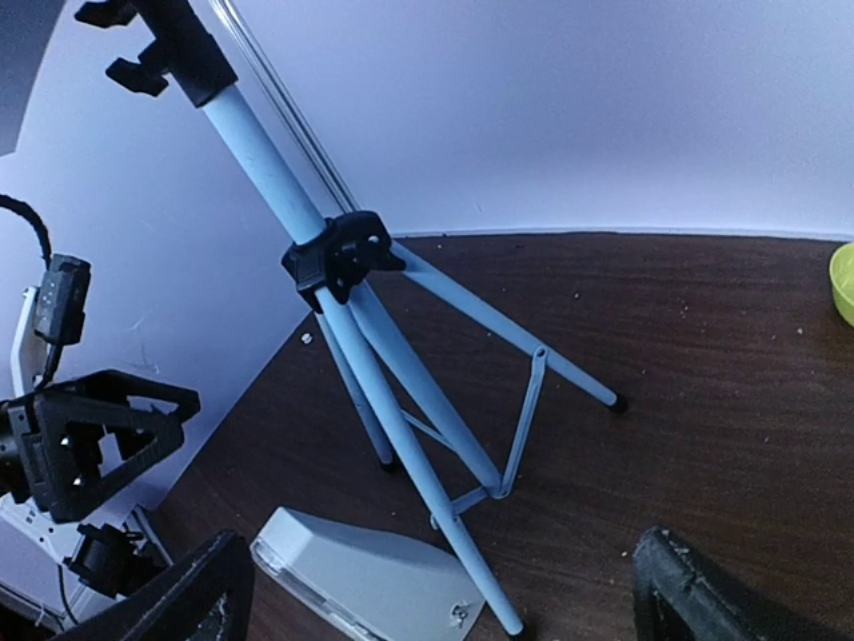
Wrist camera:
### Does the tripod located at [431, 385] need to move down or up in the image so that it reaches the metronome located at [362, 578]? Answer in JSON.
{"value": "down"}

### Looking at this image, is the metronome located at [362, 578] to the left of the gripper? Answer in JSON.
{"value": true}

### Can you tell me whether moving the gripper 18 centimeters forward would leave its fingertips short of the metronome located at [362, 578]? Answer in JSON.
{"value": false}

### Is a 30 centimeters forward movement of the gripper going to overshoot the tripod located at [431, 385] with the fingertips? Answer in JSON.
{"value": true}

